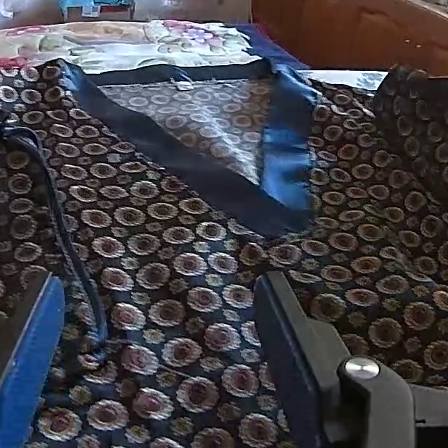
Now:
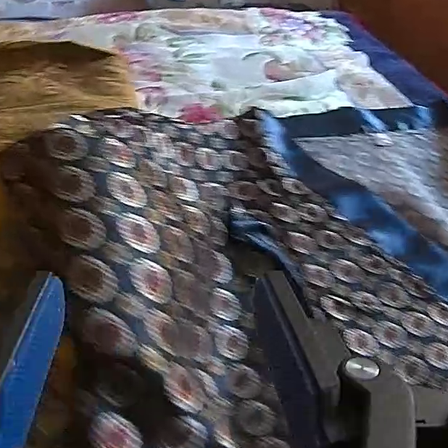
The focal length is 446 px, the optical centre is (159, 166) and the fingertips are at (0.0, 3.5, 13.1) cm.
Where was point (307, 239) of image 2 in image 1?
[74, 148]
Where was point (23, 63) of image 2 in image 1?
out of view
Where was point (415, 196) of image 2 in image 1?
[197, 122]
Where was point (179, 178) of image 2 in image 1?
out of view
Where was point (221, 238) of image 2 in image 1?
out of view
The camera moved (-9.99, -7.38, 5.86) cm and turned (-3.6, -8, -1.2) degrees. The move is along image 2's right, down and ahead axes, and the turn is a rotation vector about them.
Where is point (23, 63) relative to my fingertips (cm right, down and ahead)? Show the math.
In image 1: out of view, so can't triangulate
Depth ≈ 28.0 cm
Right of the camera ≈ -9.0 cm
Down from the camera ≈ -6.9 cm
Offset = (right, down, depth) - fingertips = (-9.0, -6.9, 28.0) - (0.0, 3.5, 13.1) = (-9.0, -10.4, 14.9) cm
Would the fingertips close on that exact spot? no
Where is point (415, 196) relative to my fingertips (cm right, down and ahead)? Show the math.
In image 1: (197, 122)
Lens distortion: too large to triangulate
Depth ≈ 26.9 cm
Right of the camera ≈ 17.6 cm
Down from the camera ≈ 2.1 cm
Offset = (right, down, depth) - fingertips = (17.6, 2.1, 26.9) - (0.0, 3.5, 13.1) = (17.6, -1.4, 13.8) cm
Would the fingertips close on that exact spot? no
